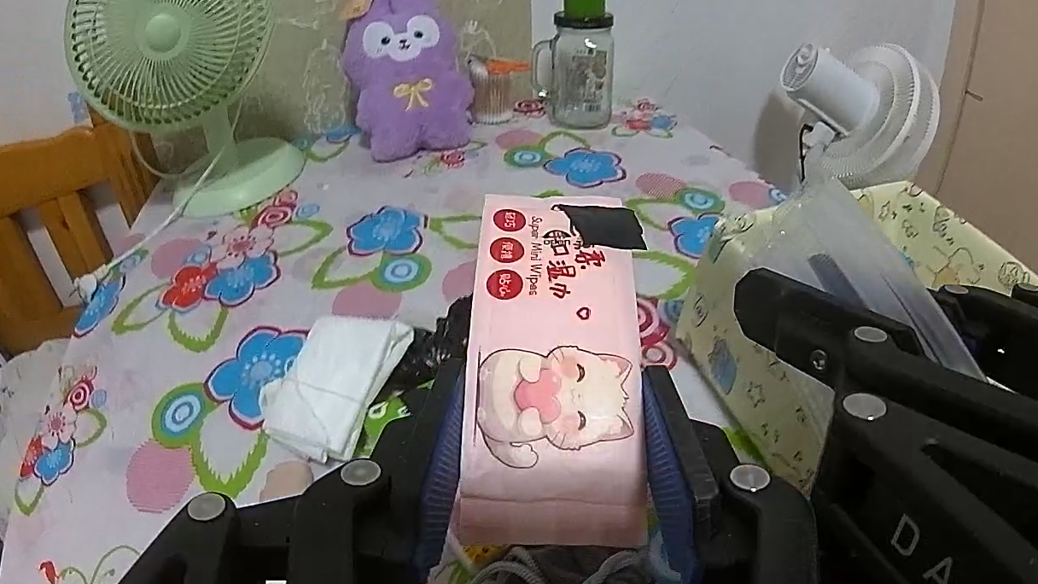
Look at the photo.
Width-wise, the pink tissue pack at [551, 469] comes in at 3.8 cm.
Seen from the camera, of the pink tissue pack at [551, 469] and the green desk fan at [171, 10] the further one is the green desk fan.
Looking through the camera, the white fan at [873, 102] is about 72.3 cm away.
